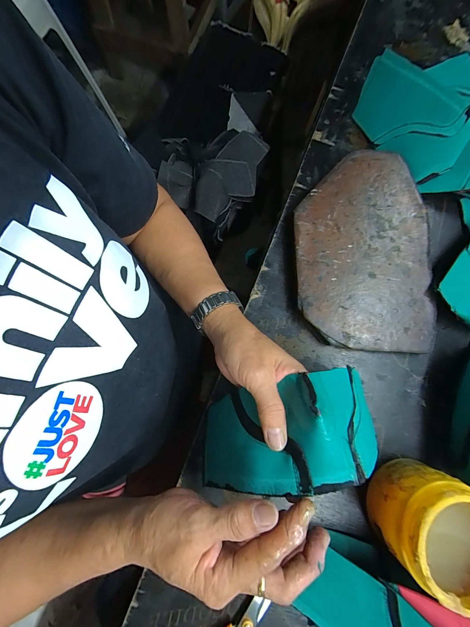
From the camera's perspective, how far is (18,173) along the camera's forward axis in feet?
0.476

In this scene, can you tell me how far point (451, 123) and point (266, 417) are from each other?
405 mm

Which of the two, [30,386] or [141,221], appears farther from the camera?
[141,221]

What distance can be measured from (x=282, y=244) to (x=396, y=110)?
0.223 metres

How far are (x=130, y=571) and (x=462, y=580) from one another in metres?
0.820

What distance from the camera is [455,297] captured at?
1.007 ft

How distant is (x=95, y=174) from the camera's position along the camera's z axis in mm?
199

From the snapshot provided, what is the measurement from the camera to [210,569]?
181 millimetres

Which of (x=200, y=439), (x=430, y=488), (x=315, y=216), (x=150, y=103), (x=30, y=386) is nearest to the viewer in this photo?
(x=30, y=386)

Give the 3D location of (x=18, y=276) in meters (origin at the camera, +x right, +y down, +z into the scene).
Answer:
(-0.124, -0.021, 0.149)

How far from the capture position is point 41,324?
0.165 m

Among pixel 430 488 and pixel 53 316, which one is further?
pixel 430 488

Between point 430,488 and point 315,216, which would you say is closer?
point 430,488

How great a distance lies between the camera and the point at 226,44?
726 mm

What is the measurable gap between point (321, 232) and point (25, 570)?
43.9cm

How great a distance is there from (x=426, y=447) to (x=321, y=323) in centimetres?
18.8

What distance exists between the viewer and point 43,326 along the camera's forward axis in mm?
166

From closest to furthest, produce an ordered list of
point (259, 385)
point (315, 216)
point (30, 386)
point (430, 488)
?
point (30, 386)
point (259, 385)
point (430, 488)
point (315, 216)

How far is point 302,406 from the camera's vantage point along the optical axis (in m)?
0.201

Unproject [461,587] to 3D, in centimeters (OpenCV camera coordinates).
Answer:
(19.7, 23.8, 22.8)

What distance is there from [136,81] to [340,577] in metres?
1.940

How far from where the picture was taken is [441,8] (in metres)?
0.401

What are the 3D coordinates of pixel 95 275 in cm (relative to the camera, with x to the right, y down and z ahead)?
(-9.9, -2.7, 18.7)
